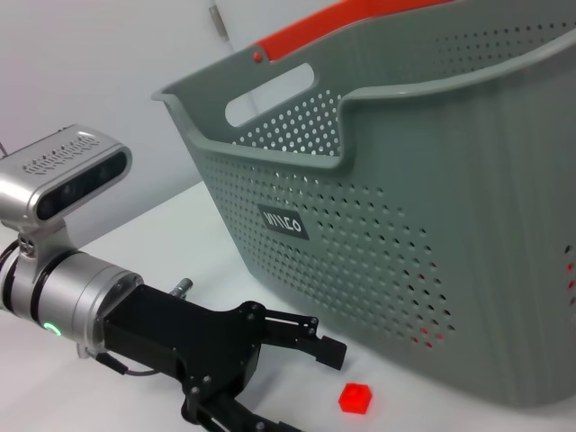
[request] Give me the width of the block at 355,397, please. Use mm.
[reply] 21 mm
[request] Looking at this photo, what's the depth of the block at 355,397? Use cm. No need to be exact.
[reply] 35 cm
